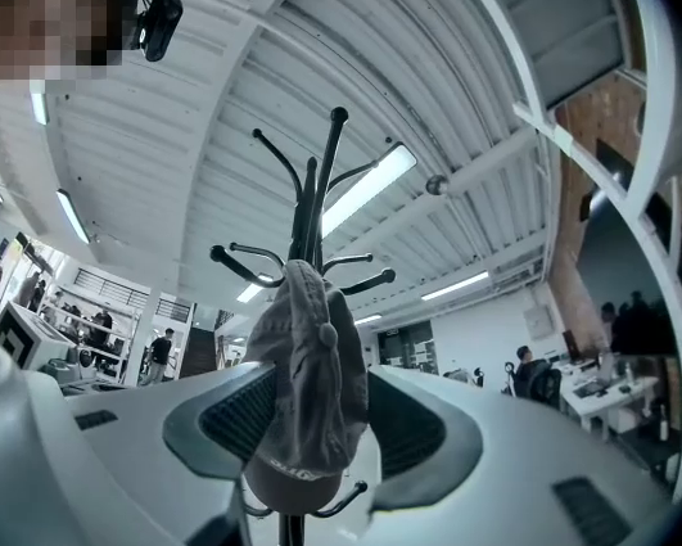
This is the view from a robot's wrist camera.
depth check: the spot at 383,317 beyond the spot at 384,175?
Yes

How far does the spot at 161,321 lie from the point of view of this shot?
4.68 meters

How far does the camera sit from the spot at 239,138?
1.33 meters

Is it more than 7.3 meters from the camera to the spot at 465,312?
No

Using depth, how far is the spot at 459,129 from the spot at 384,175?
0.90 meters

